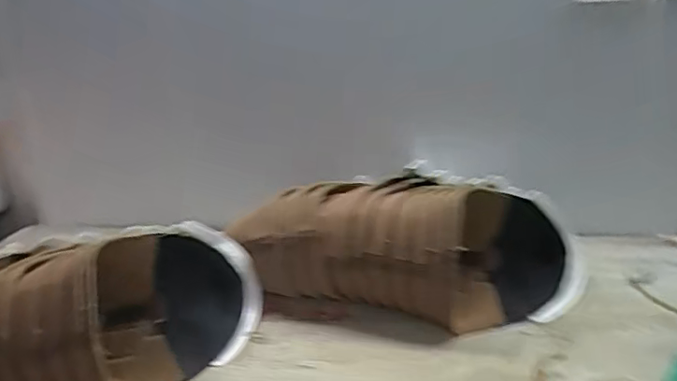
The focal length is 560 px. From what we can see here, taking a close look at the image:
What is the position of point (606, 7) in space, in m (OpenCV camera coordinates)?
(0.366, -0.250, 0.763)

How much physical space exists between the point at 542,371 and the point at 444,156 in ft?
1.661

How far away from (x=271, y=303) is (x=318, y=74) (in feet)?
1.110

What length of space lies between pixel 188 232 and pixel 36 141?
1.741 ft

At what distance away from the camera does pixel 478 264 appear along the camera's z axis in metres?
0.761

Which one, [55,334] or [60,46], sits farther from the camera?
[60,46]

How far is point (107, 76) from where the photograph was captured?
3.281 ft

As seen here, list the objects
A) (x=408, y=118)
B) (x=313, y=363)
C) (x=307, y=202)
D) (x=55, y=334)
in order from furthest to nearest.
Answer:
1. (x=408, y=118)
2. (x=307, y=202)
3. (x=313, y=363)
4. (x=55, y=334)

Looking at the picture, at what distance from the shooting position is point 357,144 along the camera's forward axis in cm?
106.3

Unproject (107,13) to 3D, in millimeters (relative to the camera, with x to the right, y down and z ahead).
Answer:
(-381, -291, 920)

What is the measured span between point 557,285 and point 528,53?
336 mm

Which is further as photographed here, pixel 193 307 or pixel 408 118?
pixel 408 118

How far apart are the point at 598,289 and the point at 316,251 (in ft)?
1.327

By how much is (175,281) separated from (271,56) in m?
0.321

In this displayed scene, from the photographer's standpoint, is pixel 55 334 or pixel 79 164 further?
pixel 79 164

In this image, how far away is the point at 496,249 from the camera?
76.9 cm

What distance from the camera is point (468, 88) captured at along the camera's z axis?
0.856 meters

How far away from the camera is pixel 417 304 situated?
73.4cm

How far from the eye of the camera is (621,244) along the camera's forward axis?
897 mm

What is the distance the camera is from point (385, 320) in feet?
2.417

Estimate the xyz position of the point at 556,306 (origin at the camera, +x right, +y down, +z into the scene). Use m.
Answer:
(0.289, 0.154, 0.739)

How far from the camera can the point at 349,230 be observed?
70.5cm

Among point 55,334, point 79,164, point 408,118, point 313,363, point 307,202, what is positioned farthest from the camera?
point 79,164
